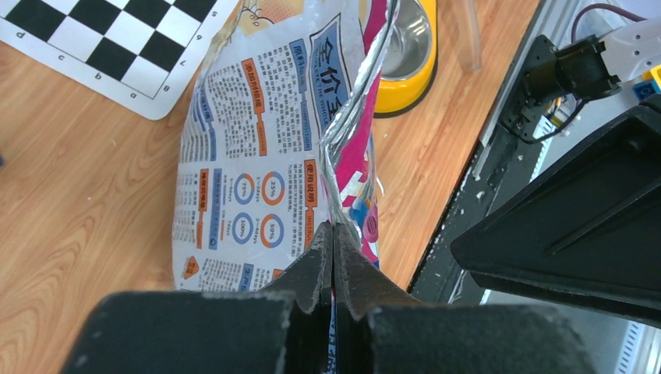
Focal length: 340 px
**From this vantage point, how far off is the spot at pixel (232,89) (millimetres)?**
Estimated at 250 millimetres.

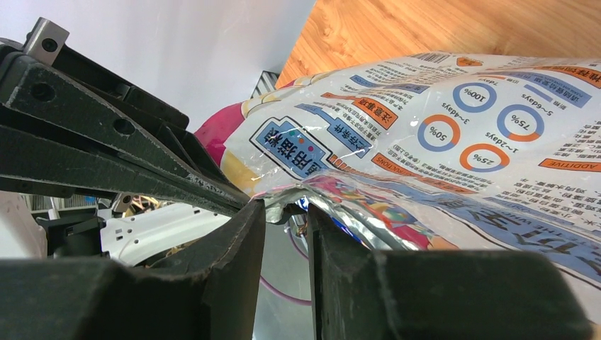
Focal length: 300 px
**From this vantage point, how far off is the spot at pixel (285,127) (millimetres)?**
Estimated at 211 millimetres.

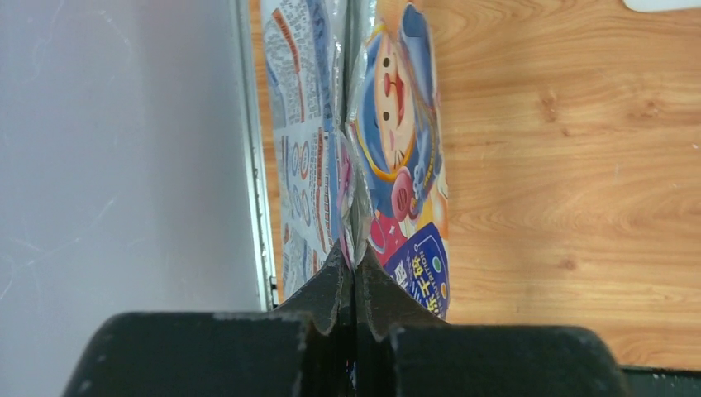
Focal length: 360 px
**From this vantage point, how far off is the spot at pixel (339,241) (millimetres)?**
Estimated at 134 millimetres.

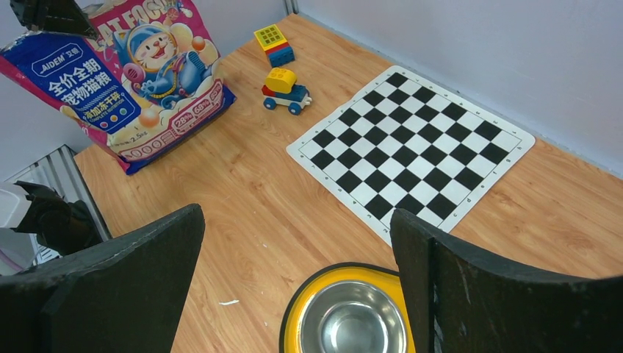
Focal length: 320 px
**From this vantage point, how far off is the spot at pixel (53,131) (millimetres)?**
Estimated at 755 millimetres.

